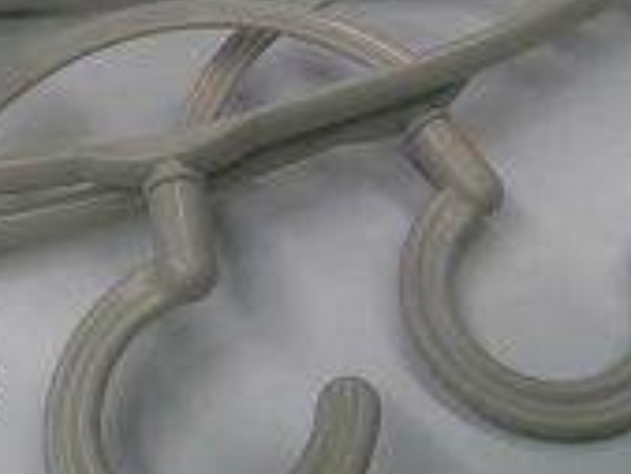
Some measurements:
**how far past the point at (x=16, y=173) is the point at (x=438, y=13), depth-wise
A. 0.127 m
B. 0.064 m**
B.

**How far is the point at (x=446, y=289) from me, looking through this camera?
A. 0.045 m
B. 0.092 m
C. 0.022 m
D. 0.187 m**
D.

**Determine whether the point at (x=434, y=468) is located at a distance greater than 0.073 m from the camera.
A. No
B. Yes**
B.

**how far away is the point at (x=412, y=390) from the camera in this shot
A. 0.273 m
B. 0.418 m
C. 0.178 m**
C.

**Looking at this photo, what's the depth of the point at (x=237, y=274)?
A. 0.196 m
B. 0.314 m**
A.

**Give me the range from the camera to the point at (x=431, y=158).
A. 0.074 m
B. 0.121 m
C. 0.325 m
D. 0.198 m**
D.

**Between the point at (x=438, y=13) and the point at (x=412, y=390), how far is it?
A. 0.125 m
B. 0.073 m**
A.

